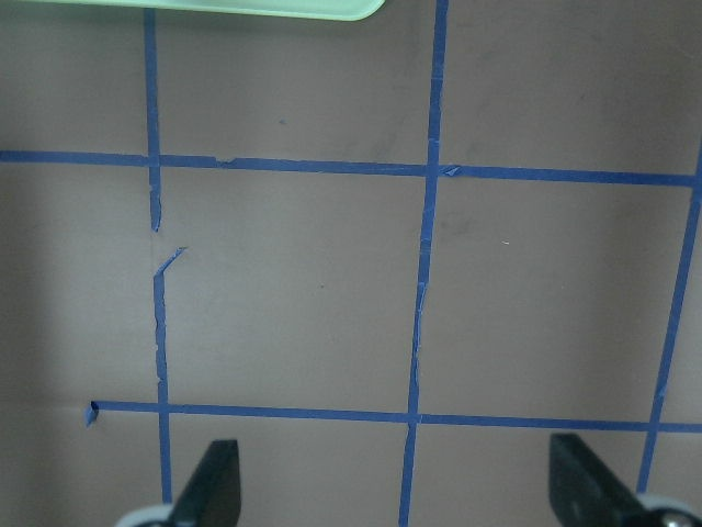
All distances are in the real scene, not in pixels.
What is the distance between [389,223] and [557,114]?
0.168 meters

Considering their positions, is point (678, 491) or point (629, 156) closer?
point (629, 156)

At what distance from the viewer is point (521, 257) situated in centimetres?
45.6

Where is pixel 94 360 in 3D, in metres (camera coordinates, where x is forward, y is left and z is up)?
(0.482, 0.244, -0.090)

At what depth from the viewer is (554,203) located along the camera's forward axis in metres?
0.446

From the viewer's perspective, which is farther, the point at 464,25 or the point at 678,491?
the point at 678,491

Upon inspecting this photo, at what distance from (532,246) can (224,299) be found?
0.283 metres

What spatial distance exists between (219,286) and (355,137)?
7.10 inches

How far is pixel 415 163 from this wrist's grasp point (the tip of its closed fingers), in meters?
0.318

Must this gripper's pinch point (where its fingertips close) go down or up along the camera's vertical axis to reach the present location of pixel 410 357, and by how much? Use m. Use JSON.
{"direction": "down", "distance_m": 0.029}

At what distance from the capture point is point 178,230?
17.87 inches

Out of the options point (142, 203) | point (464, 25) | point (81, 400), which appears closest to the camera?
point (464, 25)

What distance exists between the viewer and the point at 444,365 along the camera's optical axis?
0.480 meters

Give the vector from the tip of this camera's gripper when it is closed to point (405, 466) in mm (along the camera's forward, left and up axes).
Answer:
(343, -40, -141)

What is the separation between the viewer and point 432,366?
48.0 cm

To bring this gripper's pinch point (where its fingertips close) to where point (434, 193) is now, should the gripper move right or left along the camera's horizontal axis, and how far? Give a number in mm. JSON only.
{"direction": "right", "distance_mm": 60}

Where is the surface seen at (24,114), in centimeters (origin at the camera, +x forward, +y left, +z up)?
(43.3, 28.0, 12.9)

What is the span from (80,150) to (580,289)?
0.459 metres

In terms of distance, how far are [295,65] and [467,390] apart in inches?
13.04

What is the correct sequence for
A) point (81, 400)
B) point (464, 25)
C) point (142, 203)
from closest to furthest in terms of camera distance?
point (464, 25), point (142, 203), point (81, 400)

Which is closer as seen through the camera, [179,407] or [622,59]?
[622,59]

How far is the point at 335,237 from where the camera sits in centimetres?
45.4

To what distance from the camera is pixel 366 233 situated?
453 mm

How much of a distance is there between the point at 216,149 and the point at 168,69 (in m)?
0.075

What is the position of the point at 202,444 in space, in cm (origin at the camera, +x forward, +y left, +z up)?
(50.0, 14.7, -17.6)

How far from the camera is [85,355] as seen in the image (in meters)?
0.481

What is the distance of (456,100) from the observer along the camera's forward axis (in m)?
0.428
